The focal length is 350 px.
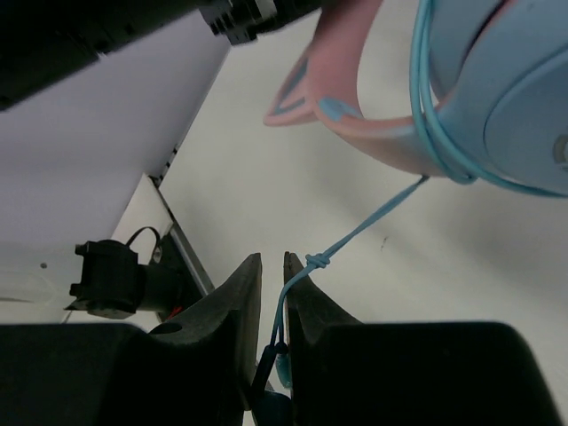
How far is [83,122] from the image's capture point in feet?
1.97

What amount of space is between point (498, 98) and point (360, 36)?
0.371 ft

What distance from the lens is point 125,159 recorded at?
2.208 feet

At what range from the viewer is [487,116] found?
8.1 centimetres

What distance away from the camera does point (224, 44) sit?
0.60 metres

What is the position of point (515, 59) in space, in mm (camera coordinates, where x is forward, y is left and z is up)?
(70, -46, 31)

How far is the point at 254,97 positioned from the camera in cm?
48.1

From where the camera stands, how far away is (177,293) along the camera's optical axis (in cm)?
47.5

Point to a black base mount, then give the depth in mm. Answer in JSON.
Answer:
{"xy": [116, 275], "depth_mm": 405}

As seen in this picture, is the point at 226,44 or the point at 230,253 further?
the point at 226,44

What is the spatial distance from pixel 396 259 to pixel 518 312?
3.58 inches

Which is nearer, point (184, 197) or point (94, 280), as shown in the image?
point (94, 280)

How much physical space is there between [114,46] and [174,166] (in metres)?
0.47

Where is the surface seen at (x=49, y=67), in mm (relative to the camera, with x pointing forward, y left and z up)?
(142, 97, 61)

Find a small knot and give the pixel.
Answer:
(318,260)

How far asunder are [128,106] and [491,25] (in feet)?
2.15

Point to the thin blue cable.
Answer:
[373,217]

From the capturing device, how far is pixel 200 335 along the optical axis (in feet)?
0.22

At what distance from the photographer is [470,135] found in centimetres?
8.9

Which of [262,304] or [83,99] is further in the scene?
[83,99]
